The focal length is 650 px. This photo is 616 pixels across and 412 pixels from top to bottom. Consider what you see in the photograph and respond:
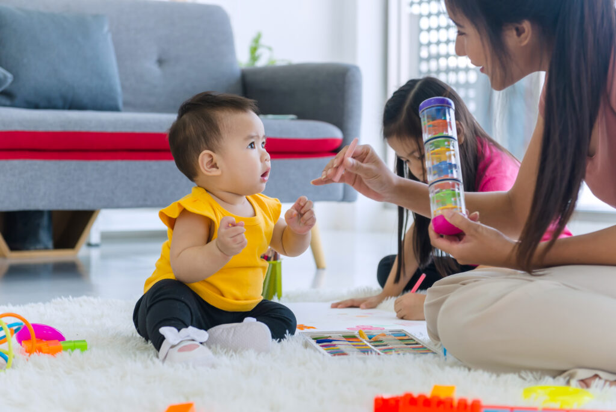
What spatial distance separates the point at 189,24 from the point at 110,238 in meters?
1.25

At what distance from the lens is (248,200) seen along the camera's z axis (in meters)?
1.15

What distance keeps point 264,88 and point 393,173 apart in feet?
4.93

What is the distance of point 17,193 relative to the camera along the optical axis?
1759 millimetres

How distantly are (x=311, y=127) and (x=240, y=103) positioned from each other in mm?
979

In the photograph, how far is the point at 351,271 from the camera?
2.11m

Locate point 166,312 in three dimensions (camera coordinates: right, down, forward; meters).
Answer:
(-0.20, 0.15, 0.94)

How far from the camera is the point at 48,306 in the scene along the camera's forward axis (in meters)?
1.34

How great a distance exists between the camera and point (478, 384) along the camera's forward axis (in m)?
0.75

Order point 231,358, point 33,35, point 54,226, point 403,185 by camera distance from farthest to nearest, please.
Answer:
point 54,226
point 33,35
point 403,185
point 231,358

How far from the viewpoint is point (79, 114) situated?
181cm

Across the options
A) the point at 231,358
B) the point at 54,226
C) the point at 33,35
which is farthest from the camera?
the point at 54,226

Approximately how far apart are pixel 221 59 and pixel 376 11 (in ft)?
4.85

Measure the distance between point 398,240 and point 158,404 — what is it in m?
0.78

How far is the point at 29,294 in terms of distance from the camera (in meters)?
1.60

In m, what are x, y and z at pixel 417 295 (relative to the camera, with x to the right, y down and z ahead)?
(0.23, 0.18, 1.33)

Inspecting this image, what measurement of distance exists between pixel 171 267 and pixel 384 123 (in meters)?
0.60

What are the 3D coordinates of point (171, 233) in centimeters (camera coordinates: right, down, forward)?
(-23, 5, 108)

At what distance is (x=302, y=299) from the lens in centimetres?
154

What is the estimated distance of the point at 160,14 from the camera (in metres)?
2.55

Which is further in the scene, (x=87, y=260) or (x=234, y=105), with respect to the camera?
(x=87, y=260)

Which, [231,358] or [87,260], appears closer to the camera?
[231,358]

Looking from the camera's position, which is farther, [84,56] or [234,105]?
[84,56]
